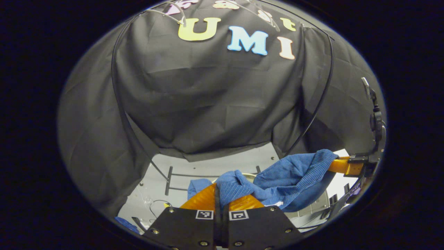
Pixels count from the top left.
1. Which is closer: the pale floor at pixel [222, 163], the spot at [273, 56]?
The spot at [273, 56].
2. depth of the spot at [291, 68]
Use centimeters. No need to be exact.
Roughly 77cm.
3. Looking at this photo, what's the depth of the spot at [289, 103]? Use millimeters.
Roughly 974mm.
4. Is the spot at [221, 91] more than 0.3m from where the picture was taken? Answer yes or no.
Yes.
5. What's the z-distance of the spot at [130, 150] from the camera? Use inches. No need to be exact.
Roughly 29in.
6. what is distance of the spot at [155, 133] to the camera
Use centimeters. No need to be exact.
Roughly 96cm.
